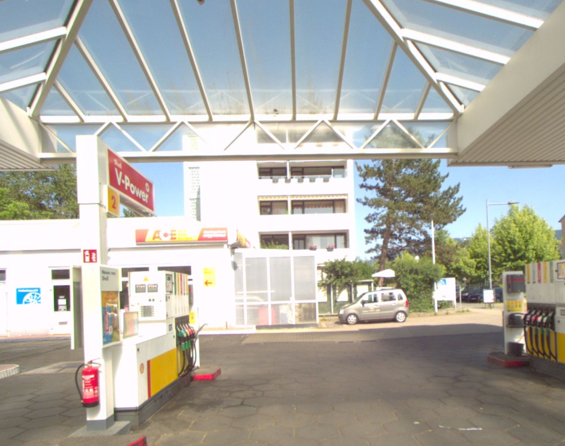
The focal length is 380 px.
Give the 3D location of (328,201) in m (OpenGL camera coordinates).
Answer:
(3.79, 1.58, -30.87)

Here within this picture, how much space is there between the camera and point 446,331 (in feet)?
44.8

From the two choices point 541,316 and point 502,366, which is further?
point 502,366

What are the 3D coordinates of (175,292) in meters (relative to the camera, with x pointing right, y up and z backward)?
(-1.69, -1.15, -6.27)

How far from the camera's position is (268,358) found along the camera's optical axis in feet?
32.3

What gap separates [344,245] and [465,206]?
1048cm

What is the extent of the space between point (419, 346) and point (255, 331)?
289 inches

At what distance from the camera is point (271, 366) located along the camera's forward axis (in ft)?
28.3

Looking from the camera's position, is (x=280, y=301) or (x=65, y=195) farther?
(x=280, y=301)

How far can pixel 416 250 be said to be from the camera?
103ft

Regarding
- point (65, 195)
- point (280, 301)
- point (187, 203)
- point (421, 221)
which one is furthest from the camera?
point (187, 203)

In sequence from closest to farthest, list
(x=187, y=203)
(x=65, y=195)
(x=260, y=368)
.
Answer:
(x=65, y=195) → (x=260, y=368) → (x=187, y=203)

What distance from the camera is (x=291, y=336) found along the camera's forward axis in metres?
14.2

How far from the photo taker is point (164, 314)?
225 inches

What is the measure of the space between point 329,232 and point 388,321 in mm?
11603

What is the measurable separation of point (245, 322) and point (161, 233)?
200 inches

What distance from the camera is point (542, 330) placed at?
5.82m

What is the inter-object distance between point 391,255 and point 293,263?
1614 cm

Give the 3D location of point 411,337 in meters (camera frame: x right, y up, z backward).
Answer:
(4.59, -4.00, -12.63)

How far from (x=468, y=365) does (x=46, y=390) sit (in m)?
8.55

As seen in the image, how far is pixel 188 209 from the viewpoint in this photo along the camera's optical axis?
33757 millimetres

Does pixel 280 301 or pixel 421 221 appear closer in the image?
pixel 280 301

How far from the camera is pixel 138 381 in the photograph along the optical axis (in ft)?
15.1
